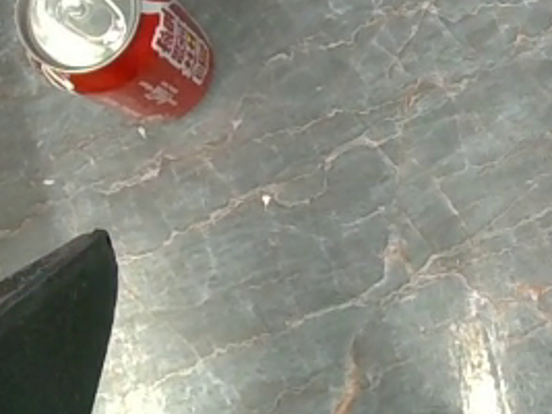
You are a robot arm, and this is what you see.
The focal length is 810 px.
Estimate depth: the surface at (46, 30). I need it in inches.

Roughly 13.5 inches

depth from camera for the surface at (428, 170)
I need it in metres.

Roughly 0.428 metres

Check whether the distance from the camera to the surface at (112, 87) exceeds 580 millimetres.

No

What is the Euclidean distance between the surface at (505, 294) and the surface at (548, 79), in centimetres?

Roughly 11.7 centimetres

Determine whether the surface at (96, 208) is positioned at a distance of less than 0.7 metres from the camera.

Yes

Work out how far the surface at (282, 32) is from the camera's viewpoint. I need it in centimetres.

Roughly 44.4 centimetres

